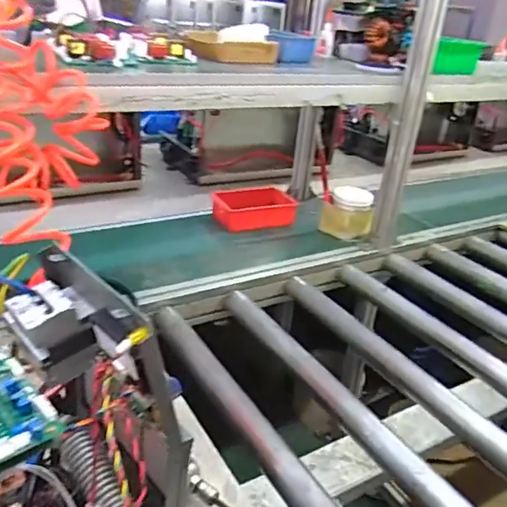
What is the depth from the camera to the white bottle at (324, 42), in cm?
126.9
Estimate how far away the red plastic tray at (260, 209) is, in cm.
131.8
